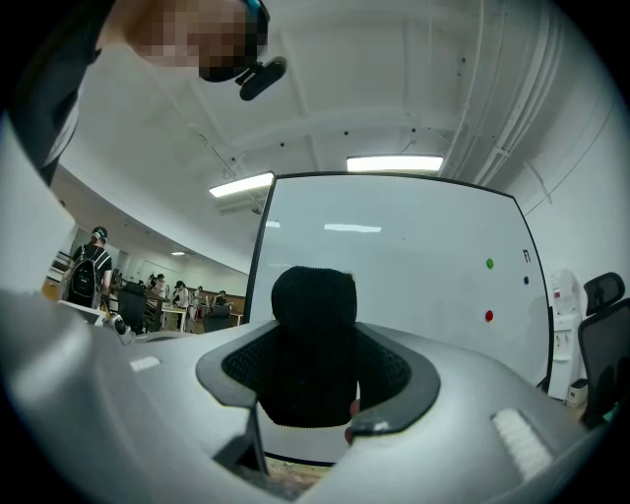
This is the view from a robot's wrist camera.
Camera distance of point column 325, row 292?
0.10 metres
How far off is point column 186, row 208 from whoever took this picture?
2.86 metres
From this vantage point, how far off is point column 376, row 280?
0.34 metres
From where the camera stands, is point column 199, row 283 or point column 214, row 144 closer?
Point column 214, row 144
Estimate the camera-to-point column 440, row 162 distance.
1.37 metres
